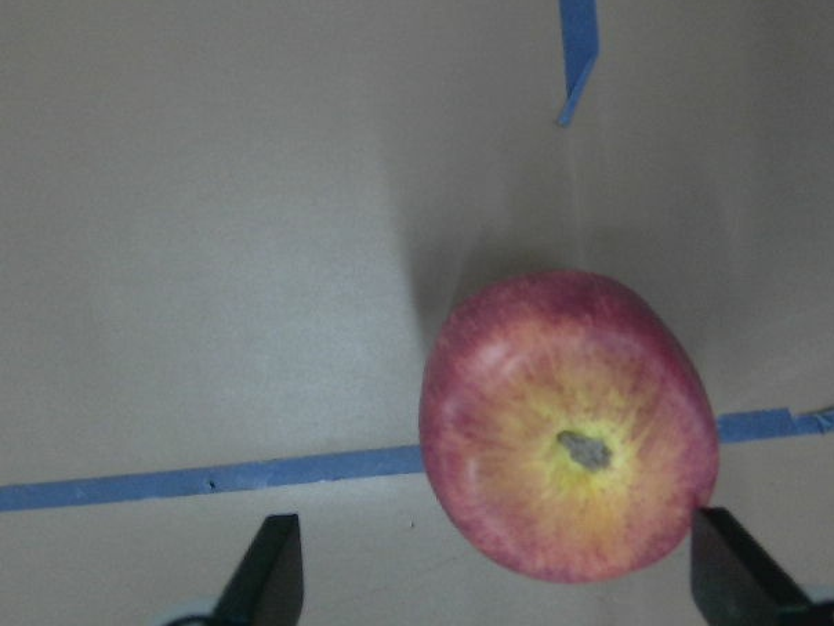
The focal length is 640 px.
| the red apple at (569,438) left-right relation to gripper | Right. |
